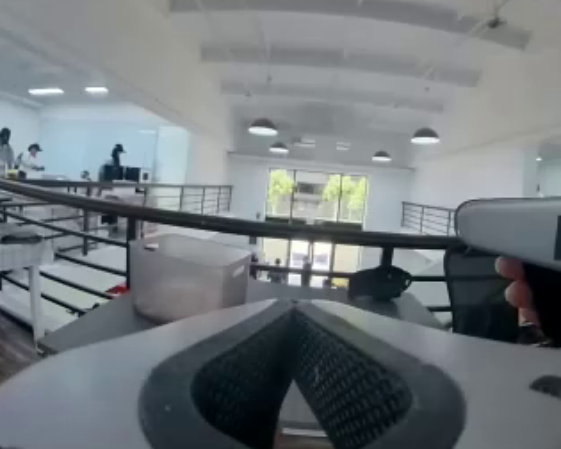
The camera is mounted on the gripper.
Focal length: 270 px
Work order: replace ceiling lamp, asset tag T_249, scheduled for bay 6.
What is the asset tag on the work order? T_249
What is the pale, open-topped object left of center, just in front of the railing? A plastic bin
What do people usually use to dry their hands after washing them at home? A towel
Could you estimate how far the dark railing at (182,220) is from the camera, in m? 1.41 m
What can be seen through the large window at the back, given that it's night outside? It's daytime outside, and green trees and a building can be seen through the window.
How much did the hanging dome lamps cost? Can't tell from the photo
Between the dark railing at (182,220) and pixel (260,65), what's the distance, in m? 4.39 m
